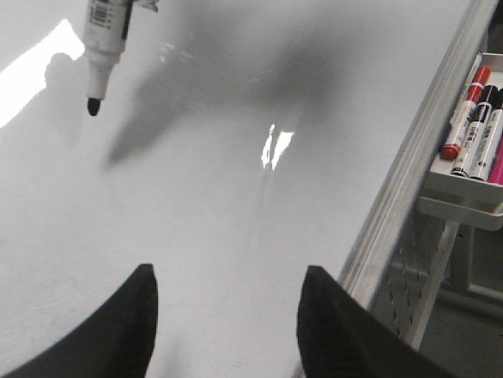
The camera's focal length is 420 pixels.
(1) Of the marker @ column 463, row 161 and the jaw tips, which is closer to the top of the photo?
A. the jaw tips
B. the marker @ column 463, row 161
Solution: B. the marker @ column 463, row 161
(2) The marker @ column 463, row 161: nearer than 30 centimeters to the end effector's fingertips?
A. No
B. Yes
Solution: A. No
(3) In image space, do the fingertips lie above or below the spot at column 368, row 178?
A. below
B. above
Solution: A. below
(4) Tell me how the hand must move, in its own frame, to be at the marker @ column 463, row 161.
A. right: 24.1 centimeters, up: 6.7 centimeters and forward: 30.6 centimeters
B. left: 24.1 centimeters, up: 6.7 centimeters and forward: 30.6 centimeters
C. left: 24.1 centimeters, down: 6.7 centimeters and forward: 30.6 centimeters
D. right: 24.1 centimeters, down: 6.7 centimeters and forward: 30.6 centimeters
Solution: D. right: 24.1 centimeters, down: 6.7 centimeters and forward: 30.6 centimeters
